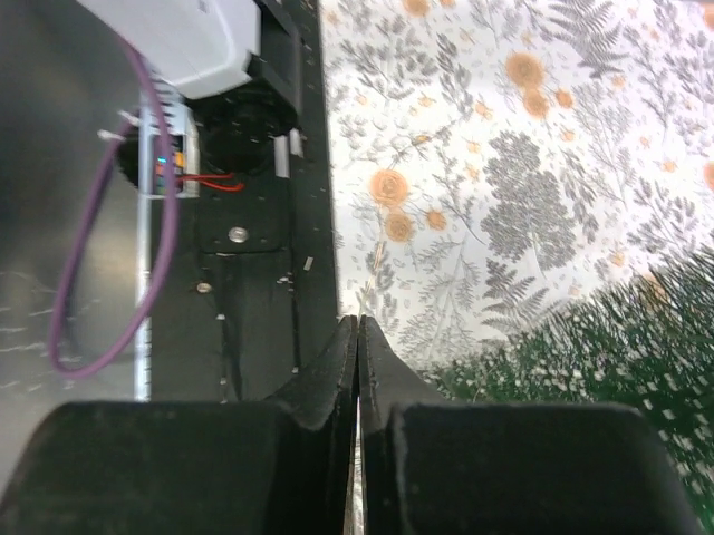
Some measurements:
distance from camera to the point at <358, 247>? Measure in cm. 40.9
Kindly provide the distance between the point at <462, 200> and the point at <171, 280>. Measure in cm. 28.4
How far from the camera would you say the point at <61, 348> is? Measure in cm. 34.3
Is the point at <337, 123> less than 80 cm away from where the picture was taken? yes
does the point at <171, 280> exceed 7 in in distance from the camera yes
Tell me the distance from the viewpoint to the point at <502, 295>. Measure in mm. 428
